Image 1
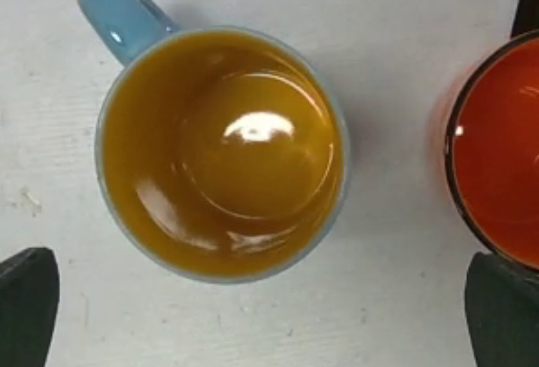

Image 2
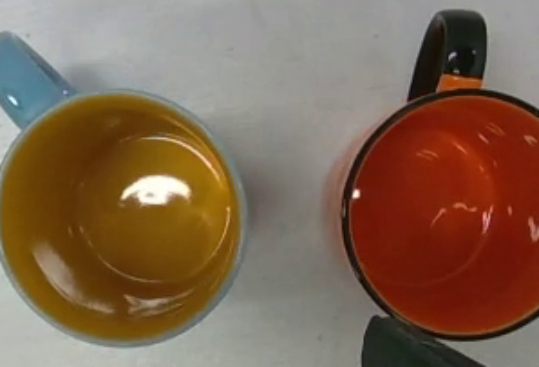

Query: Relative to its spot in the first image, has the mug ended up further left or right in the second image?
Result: Left.
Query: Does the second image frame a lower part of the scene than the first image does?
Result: No.
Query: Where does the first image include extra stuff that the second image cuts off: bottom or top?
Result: Bottom.
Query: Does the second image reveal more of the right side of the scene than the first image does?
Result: Yes.
